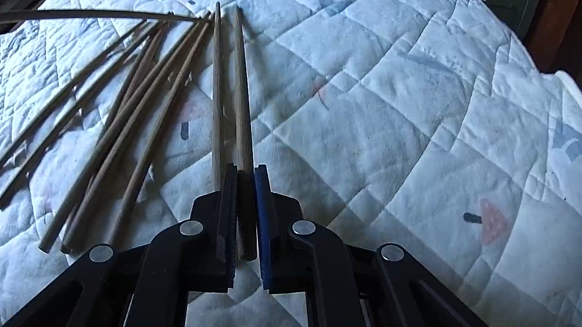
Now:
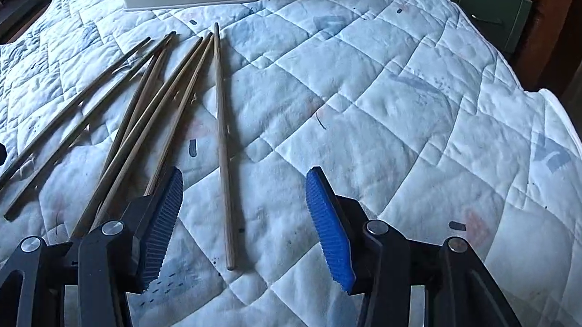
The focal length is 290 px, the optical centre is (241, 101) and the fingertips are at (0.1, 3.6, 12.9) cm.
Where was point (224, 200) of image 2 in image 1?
[215, 187]
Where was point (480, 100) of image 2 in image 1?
[495, 81]
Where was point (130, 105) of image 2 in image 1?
[122, 88]
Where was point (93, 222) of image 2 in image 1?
[77, 212]
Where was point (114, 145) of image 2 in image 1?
[104, 129]
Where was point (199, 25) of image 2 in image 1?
[197, 5]
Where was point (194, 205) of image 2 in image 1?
[184, 192]
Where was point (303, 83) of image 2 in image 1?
[305, 61]
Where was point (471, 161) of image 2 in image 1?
[487, 146]
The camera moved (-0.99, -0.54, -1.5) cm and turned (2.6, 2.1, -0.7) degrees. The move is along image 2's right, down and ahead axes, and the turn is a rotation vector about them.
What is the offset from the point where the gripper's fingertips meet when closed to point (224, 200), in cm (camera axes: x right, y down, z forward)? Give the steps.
Same point in image 1: (215, 187)
Lens distortion: small
Without the rotation = (215, 187) rotated by (-2.6, -2.1, 0.7) degrees = (203, 202)
Parallax in x = 203 - 224 = -21 px
Pixels from centre = 203 - 241 = -38 px
Depth = (focal length × move right - pixels from centre × move ahead) / parallax = (290 × (-0.99) - (-38) × (-1.5)) / (-21) = (-287.1 - 57) / (-21) = -344.1 / (-21) = 16.4 cm
Right of the camera ≈ -1.0 cm
Down from the camera ≈ 5.9 cm
Offset = (right, down, depth) - fingertips = (-1.0, 5.9, 16.4) - (0.1, 3.6, 12.9) = (-1.1, 2.3, 3.5) cm
Would the fingertips close on that exact spot? no
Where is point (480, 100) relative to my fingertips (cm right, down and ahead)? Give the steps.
Same point in image 1: (495, 81)
Lens distortion: too large to triangulate
Depth by eye ≈ 19.4 cm
Right of the camera ≈ 21.5 cm
Down from the camera ≈ 0.0 cm
Offset = (right, down, depth) - fingertips = (21.5, 0.0, 19.4) - (0.1, 3.6, 12.9) = (21.4, -3.6, 6.5) cm
Would the fingertips close on that exact spot? no
